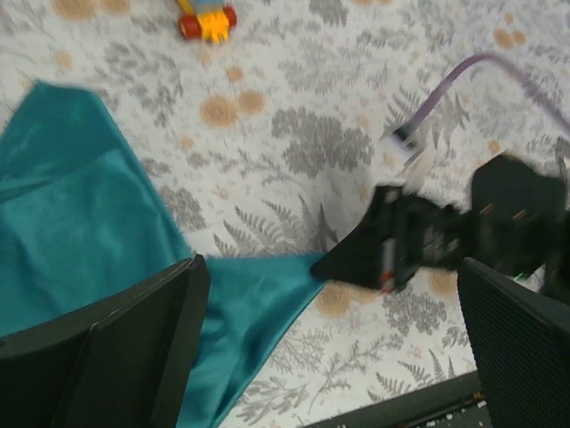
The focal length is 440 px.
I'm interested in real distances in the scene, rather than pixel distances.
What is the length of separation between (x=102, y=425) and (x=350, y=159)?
1.499 feet

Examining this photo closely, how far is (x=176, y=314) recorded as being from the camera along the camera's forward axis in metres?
0.12

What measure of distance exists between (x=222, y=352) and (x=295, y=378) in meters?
0.08

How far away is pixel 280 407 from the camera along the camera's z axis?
41.9cm

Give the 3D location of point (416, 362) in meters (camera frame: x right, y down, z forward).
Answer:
(0.146, 0.165, 0.469)

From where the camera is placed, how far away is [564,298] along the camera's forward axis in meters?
0.31

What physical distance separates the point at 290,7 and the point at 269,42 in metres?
0.07

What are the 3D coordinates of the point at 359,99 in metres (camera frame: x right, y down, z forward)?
(0.097, -0.147, 0.547)

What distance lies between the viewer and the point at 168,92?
1.563 feet

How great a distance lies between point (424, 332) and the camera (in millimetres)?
482

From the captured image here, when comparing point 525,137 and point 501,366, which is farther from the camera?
point 525,137

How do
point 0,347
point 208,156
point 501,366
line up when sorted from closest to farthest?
point 0,347, point 501,366, point 208,156

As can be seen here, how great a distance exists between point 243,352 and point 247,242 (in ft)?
0.35

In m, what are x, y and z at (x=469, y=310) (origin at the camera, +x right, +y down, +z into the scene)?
(0.057, 0.030, 0.128)

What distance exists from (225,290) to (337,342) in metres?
0.13

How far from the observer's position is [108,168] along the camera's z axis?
0.43m

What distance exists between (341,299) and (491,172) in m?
0.23

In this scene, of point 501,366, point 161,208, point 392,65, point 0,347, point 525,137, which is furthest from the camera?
point 525,137

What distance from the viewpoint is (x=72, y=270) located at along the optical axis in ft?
1.30

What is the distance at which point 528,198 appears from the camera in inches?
11.03

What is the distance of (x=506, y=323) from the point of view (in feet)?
0.33

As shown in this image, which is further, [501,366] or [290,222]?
[290,222]

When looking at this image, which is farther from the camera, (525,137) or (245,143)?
(525,137)
